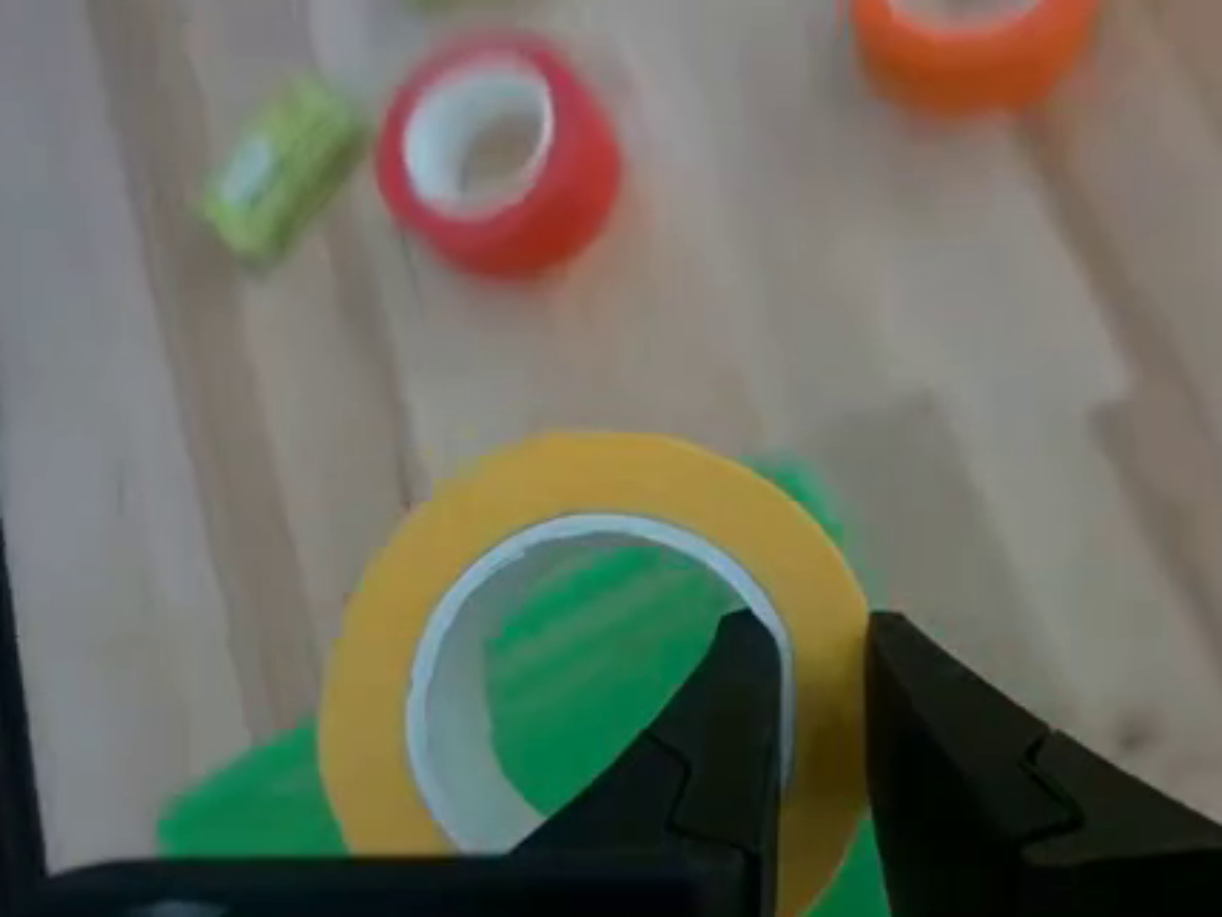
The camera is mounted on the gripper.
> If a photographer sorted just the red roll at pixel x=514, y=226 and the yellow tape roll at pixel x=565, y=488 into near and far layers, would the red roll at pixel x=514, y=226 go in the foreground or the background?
The background.
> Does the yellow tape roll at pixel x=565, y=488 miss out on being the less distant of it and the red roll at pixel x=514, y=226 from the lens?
No.
